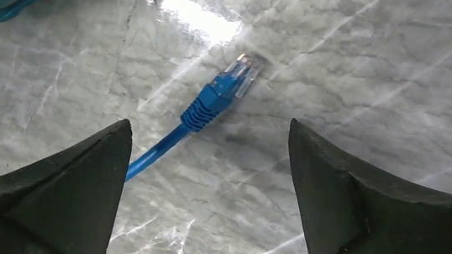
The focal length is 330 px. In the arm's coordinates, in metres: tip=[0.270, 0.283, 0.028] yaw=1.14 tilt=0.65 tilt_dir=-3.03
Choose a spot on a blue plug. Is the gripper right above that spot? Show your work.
Blue plug: at (228, 86)
Where the gripper would land: (211, 126)
Error right in the image ~ 0.009 m
Error up in the image ~ 0.022 m
Image right, in the arm's axes = (cos(yaw), sin(yaw)) = (cos(1.14), sin(1.14)) = (0.418, 0.909)
Image up, in the arm's axes = (-sin(yaw), cos(yaw)) = (-0.909, 0.418)
Move = error right * image right + error up * image up = 0.009 * (0.418, 0.909) + 0.022 * (-0.909, 0.418) = (-0.016, 0.017) m
New position = tip + move = (0.270, 0.283) + (-0.016, 0.017) = (0.254, 0.300) m
Distance to move = sqrt((-0.016)**2 + 0.017**2) = 0.023 m
Lined up (within 0.02 m)? 0.023 >= 0.02, so no
